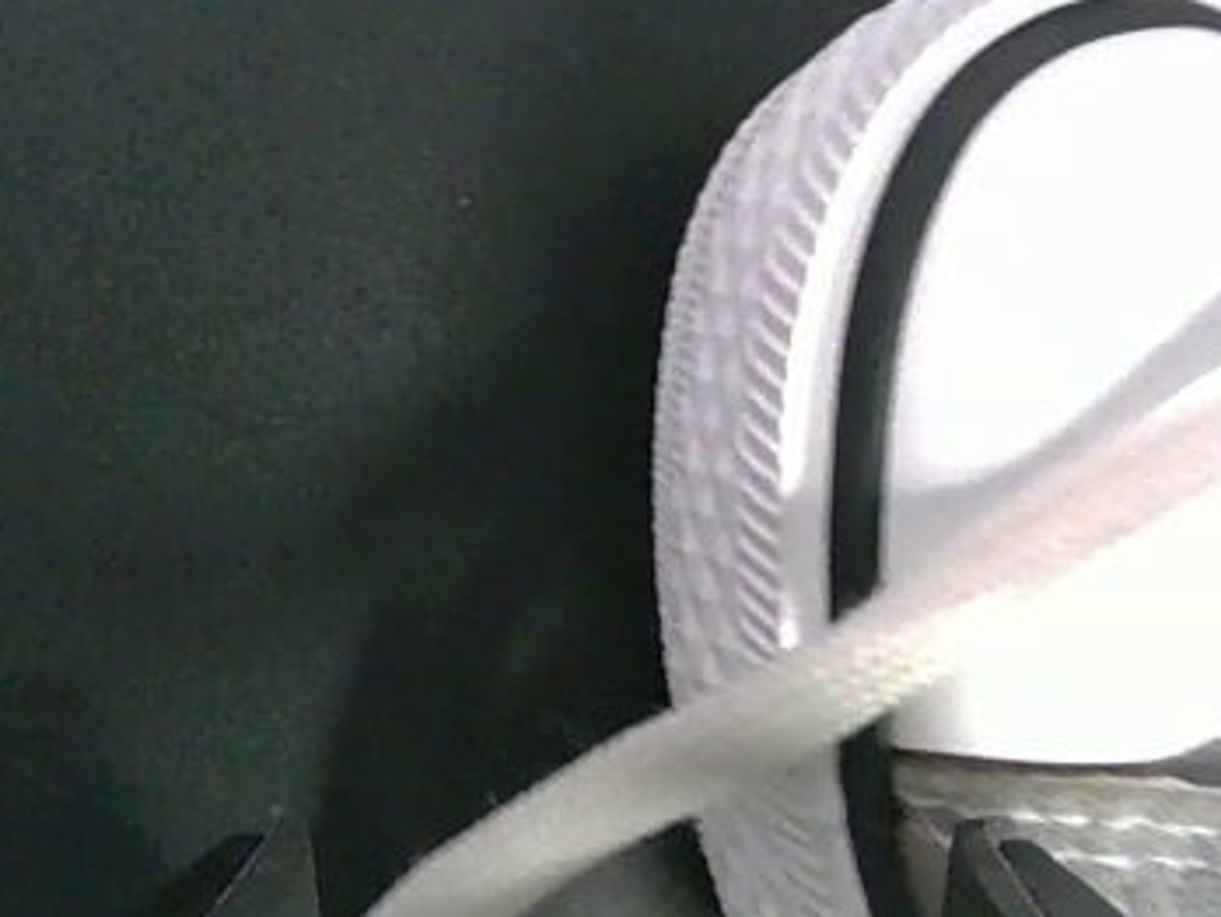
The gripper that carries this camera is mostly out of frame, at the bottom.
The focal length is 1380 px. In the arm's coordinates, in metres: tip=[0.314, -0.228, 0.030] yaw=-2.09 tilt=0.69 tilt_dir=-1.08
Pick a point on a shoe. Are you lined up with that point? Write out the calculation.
Shoe: at (1121, 530)
Where the gripper would land if lowered straight down: (547, 868)
Gap right in the image ≈ 0.024 m
Gap up in the image ≈ 0.026 m
Image right, in the arm's axes = (cos(yaw), sin(yaw)) = (cos(-2.09), sin(-2.09)) = (-0.496, -0.868)
Image up, in the arm's axes = (-sin(yaw), cos(yaw)) = (0.868, -0.496)
Move = gap right · image right + gap up · image up = 0.024 · (-0.496, -0.868) + 0.026 · (0.868, -0.496) = (0.011, -0.034) m
Target = tip + move = (0.314, -0.228) + (0.011, -0.034) = (0.325, -0.262) m
Length of the move = √(0.011² + (-0.034)²) = 0.036 m
Lined up (within 0.02 m)? 0.036 ≥ 0.02, so no
